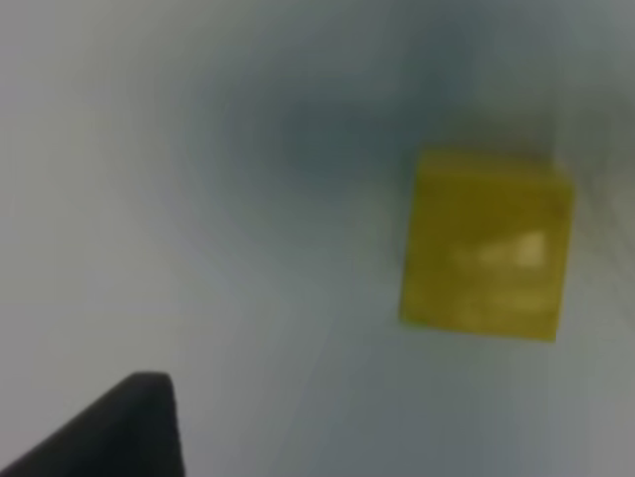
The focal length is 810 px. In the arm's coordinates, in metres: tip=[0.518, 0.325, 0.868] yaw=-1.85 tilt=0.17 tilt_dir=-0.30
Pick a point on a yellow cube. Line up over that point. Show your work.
Yellow cube: pixel (490, 216)
Where the gripper would land: (445, 251)
Error right in the image ≈ 0.011 m
Error up in the image ≈ 0.008 m
Image right, in the arm's axes = (cos(yaw), sin(yaw)) = (cos(-1.85), sin(-1.85)) = (-0.276, -0.961)
Image up, in the arm's axes = (-sin(yaw), cos(yaw)) = (0.961, -0.276)
Move = error right × image right + error up × image up = 0.011 × (-0.276, -0.961) + 0.008 × (0.961, -0.276) = (0.005, -0.013) m
Goal = tip + move = (0.518, 0.325) + (0.005, -0.013) = (0.523, 0.312) m
Length of the move = √(0.005² + (-0.013)²) = 0.014 m
Lined up before moving (within 0.02 m)? 0.014 < 0.02, so yes
